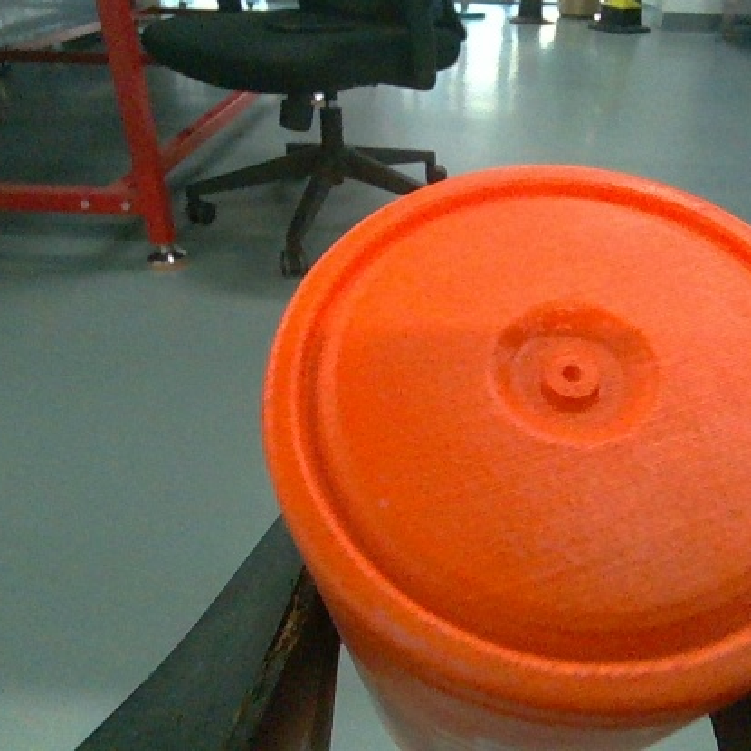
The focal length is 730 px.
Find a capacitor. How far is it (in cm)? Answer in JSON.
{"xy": [581, 453], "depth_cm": 6.1}
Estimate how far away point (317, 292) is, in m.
0.064
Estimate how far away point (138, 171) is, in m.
1.364
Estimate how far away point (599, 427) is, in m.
0.061
